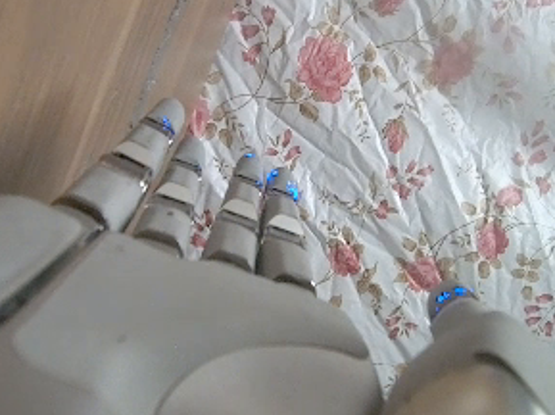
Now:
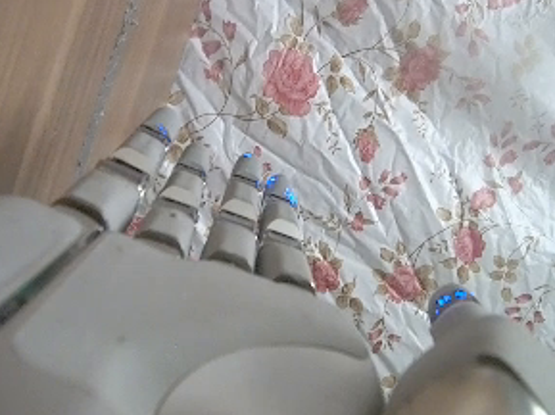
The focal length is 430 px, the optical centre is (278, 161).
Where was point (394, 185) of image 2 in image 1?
[420, 176]
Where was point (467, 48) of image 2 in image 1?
[502, 45]
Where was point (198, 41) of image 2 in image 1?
[238, 24]
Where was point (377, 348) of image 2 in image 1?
[394, 335]
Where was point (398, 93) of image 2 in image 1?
[430, 86]
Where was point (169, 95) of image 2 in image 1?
[208, 74]
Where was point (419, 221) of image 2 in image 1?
[443, 214]
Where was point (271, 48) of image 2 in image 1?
[308, 35]
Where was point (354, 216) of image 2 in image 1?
[379, 203]
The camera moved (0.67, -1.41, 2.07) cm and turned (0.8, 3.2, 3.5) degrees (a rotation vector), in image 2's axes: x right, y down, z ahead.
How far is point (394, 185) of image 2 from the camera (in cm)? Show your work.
Same point in image 1: (420, 176)
Lens distortion: small
Without the rotation = (420, 176) rotated by (-0.8, -3.2, -3.5) degrees = (395, 174)
Parallax in y = 174 - 185 = -11 px
Pixels from centre = 174 - 161 = 13 px
Depth = (focal length · move down - pixels from centre · move ahead) / parallax = (430 · (-1.41) - 13 · 2.07) / (-11) = (-606.3 - 26.91) / (-11) = -633.21 / (-11) = 57.6 cm
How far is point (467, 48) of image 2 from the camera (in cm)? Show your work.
Same point in image 1: (502, 45)
Lens distortion: small, but non-square pixels can throw off triangulation
Estimated depth ≈ 57.2 cm
